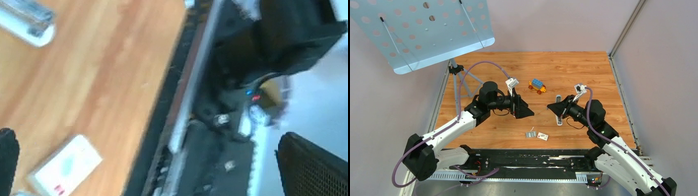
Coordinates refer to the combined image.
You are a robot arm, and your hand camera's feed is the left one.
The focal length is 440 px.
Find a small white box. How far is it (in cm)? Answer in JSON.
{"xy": [65, 167], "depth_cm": 35.5}
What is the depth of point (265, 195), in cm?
51.3
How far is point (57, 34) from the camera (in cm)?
41.4
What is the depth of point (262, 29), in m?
0.472
